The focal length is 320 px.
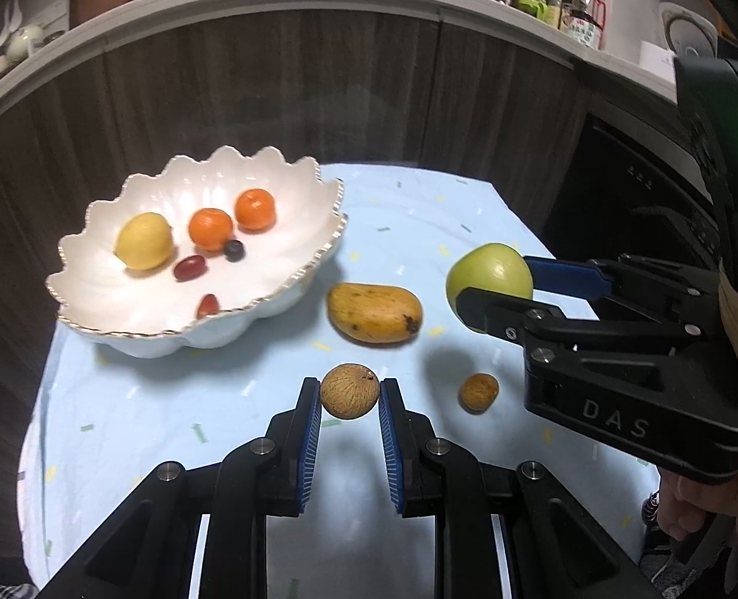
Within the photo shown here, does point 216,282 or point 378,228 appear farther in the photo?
point 378,228

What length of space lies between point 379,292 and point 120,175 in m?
0.577

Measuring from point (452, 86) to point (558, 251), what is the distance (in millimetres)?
505

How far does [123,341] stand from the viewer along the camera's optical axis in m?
0.140

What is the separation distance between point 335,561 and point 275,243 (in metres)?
0.275

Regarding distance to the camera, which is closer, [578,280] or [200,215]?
[578,280]

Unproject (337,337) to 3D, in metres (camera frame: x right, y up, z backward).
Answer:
(-0.024, -0.029, -0.239)

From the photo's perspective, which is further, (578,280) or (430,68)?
(430,68)

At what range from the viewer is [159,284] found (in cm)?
24.8

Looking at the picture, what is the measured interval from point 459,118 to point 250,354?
58.7 cm

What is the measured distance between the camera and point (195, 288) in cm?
24.9

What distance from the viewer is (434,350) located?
0.239m

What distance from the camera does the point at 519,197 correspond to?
72.6 cm

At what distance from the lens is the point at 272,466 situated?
0.070 m

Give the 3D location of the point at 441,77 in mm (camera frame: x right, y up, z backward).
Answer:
(141, 413, -470)

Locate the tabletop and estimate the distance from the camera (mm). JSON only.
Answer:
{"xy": [456, 206], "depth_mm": 389}

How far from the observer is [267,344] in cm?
22.8

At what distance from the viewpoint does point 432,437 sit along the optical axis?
0.086 metres
